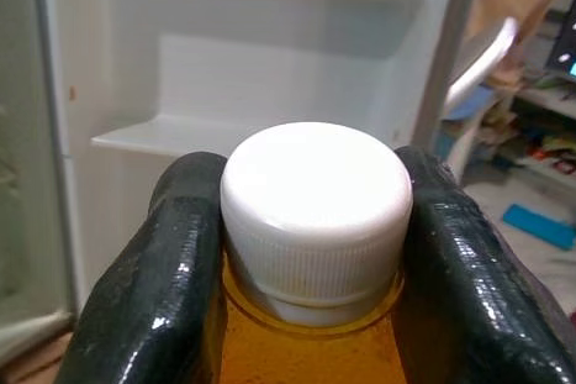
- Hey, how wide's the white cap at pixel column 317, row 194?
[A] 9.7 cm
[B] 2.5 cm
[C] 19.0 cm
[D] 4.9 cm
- B
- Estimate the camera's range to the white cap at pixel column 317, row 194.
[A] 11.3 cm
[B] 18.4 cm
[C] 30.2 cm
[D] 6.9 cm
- D
